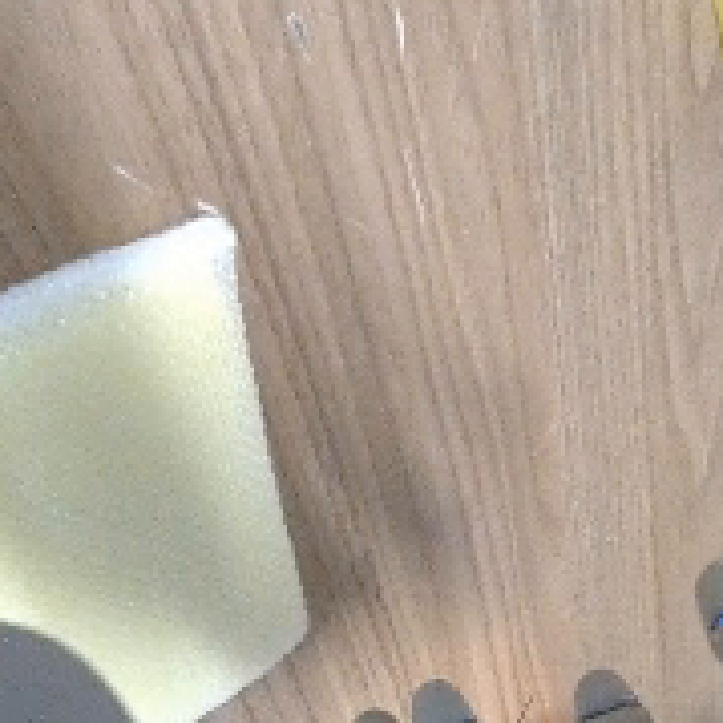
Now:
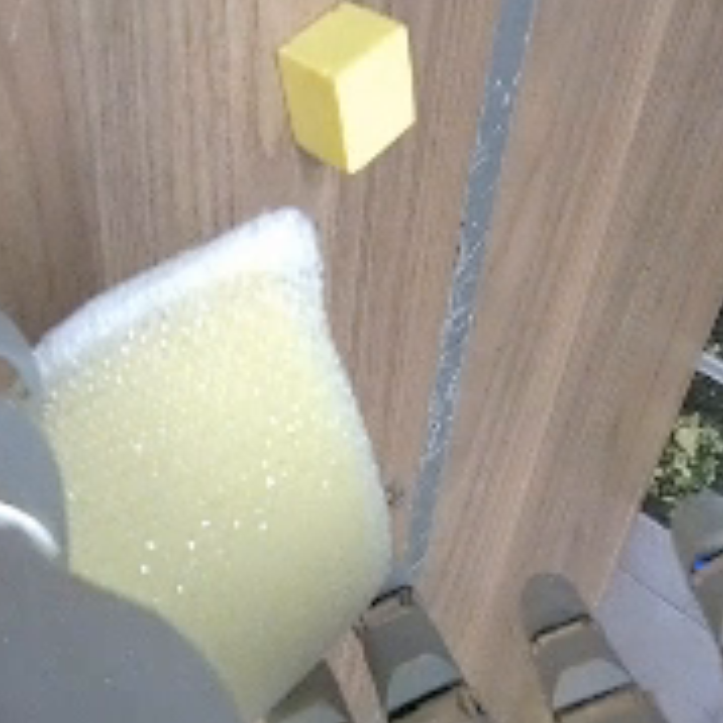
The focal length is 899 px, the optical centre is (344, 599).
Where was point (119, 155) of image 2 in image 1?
[564, 138]
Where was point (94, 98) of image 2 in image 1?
[543, 90]
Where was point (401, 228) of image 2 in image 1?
out of view
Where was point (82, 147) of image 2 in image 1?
[533, 141]
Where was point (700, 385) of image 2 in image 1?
out of view
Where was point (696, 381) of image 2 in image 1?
out of view
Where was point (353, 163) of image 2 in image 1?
out of view
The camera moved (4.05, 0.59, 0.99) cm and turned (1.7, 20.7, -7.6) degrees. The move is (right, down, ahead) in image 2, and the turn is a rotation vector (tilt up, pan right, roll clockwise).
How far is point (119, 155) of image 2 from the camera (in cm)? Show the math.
In image 1: (564, 138)
Lens distortion: small, but non-square pixels can throw off triangulation
Depth by eye ≈ 22.2 cm
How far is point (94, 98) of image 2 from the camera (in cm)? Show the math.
In image 1: (543, 90)
Lens distortion: small, but non-square pixels can throw off triangulation
Depth by eye ≈ 21.0 cm
